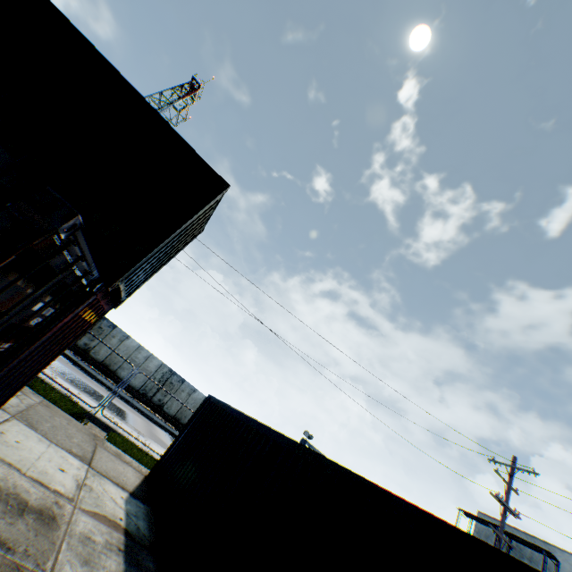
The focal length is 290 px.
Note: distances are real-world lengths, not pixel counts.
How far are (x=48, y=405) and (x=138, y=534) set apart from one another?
5293mm

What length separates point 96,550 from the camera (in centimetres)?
451

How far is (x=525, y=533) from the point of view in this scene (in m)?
23.7

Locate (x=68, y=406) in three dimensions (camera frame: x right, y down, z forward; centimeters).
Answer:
(-754, 416, 991)

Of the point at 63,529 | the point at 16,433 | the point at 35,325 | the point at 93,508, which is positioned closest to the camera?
the point at 35,325

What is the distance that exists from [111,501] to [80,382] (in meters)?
12.2

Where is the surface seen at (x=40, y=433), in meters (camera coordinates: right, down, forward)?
(-5.77, 3.46, 6.73)

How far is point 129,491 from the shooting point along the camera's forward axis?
7273 millimetres

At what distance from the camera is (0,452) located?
5027mm

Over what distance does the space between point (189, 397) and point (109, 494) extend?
65.7 ft

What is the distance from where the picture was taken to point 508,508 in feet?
48.1

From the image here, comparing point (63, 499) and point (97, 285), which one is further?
point (63, 499)

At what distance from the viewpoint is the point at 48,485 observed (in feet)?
16.9

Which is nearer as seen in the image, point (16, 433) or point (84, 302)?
point (84, 302)

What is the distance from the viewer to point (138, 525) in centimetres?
612

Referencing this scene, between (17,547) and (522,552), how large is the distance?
34.7 m

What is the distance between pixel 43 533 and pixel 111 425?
8453 millimetres

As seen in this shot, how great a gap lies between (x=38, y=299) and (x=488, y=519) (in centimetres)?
3747

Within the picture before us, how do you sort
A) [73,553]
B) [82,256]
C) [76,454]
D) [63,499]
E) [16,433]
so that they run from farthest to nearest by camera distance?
[76,454] > [16,433] > [63,499] > [73,553] > [82,256]

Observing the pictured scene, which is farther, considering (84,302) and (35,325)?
(84,302)

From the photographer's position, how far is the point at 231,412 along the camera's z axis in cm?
817

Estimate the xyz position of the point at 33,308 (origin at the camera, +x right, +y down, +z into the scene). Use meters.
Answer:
(-2.75, 0.25, 3.11)

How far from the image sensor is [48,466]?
18.8 feet
